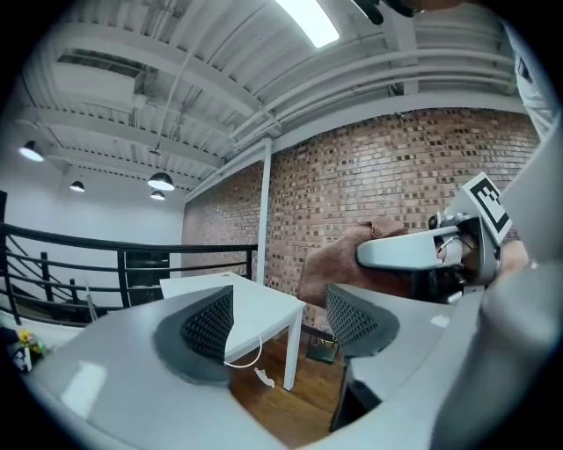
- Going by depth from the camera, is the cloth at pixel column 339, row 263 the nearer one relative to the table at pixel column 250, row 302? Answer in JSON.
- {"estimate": true}
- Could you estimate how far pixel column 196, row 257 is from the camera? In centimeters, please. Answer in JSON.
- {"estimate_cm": 366.1}
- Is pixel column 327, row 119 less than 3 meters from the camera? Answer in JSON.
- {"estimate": true}
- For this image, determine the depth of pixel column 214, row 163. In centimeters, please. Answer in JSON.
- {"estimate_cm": 288.1}
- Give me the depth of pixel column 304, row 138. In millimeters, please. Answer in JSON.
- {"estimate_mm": 1575}
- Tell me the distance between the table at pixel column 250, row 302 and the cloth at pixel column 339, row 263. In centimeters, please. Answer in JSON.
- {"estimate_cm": 66.0}
